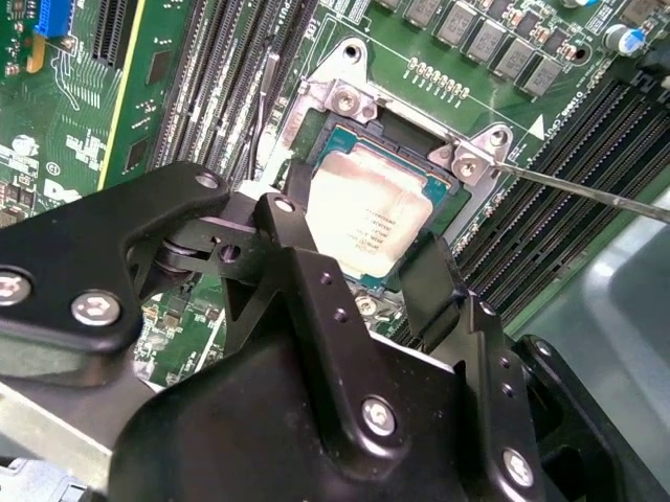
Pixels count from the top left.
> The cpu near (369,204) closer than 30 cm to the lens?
yes
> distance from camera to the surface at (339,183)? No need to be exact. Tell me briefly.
14 cm, roughly.
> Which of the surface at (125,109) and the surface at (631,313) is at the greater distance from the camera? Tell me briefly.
The surface at (631,313).
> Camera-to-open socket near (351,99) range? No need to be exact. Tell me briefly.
Close to 13 cm.
